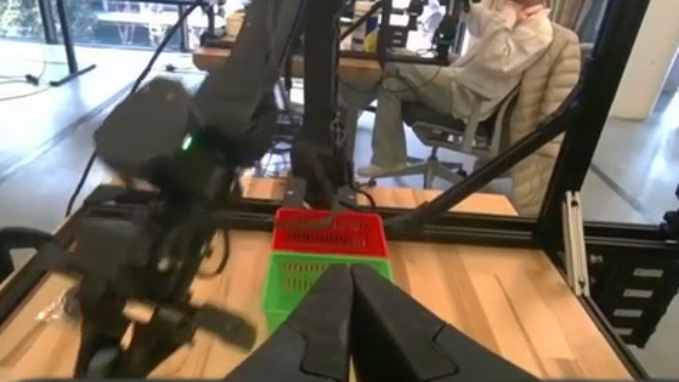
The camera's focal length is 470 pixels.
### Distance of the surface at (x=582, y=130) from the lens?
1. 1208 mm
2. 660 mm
2

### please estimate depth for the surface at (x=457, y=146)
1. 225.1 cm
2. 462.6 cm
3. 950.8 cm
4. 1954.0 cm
1

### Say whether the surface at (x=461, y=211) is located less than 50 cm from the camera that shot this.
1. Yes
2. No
2

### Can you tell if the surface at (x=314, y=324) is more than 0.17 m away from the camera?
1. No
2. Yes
1

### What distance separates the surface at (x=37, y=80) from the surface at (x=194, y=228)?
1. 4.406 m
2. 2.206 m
1

